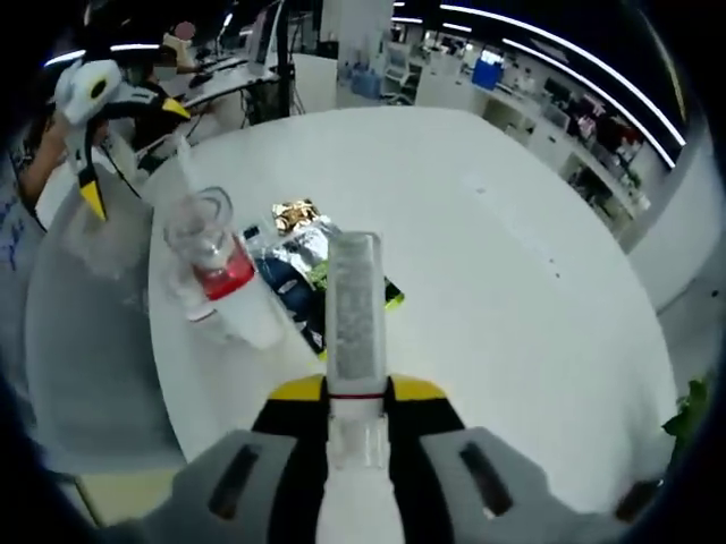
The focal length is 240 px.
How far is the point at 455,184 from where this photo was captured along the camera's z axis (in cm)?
42.0

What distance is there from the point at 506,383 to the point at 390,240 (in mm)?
237

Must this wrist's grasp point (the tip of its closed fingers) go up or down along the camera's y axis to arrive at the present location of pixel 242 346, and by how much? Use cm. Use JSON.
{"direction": "down", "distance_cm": 2.4}

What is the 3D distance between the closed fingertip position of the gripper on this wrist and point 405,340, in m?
0.121

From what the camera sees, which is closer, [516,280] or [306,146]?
[516,280]

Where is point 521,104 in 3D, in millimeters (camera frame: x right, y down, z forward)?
(1893, -1964, 1824)

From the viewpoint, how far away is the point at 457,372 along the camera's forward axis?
225mm

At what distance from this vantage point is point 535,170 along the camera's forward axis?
1.874 feet

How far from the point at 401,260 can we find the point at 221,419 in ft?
0.916

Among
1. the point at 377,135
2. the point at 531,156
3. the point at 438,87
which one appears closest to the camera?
the point at 377,135

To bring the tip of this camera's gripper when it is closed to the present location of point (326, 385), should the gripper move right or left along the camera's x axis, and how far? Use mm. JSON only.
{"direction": "left", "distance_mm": 28}

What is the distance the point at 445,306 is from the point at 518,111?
2.387 metres

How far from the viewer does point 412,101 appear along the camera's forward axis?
2.666 metres

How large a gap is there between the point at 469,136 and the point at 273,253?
677 millimetres

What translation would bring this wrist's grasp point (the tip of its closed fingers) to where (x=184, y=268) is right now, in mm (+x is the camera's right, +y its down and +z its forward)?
(-131, -57, 1)

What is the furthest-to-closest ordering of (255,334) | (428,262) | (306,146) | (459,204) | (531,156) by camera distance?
(531,156), (306,146), (459,204), (428,262), (255,334)

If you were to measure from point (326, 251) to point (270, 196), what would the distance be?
14.7 centimetres

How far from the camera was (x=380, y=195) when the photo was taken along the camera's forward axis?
369 millimetres

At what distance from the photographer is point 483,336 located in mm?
251

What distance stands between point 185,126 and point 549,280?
181.3cm

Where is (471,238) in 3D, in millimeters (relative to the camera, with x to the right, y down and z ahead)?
(169, -49, 338)

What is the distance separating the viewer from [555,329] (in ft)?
0.859

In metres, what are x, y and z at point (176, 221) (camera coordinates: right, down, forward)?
(-0.095, -0.025, 0.093)

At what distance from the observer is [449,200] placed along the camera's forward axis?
38.6 cm

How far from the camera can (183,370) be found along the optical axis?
0.619 feet

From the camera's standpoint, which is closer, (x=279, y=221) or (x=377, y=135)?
(x=279, y=221)

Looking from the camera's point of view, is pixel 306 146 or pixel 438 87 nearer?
pixel 306 146
